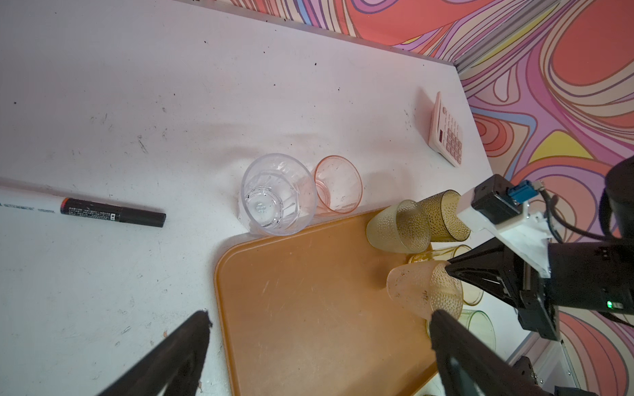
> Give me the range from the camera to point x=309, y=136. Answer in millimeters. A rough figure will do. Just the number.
380
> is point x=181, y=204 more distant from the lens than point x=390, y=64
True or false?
false
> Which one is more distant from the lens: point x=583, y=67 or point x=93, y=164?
point x=583, y=67
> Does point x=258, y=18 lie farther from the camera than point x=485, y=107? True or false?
false
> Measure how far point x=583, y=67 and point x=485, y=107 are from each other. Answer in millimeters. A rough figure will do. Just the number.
205
